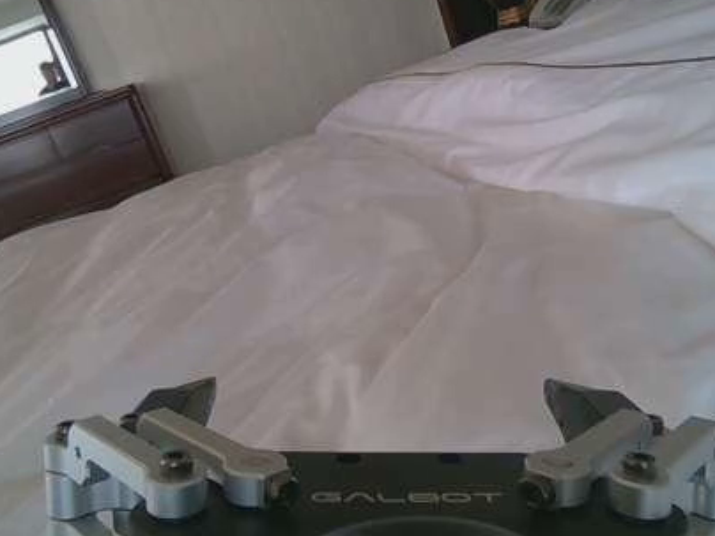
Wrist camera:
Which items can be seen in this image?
A bed with pale bedding, a dark wooden piece of furniture, a framed mirror, a light-coloured wall and a robotic gripper are in view.
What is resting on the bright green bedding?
The bedding is whitish, not bright green.
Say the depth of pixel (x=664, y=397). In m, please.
roughly 0.3 metres
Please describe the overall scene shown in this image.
The image shows a bedroom viewed from just above a bed covered in pale, wrinkled bedding. A dark wooden piece of furniture and a framed mirror stand against a plain, light-coloured wall in the background. The open metal jaws of a gripper are visible along the bottom edge.
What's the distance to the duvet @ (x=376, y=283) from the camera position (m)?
roughly 0.6 metres
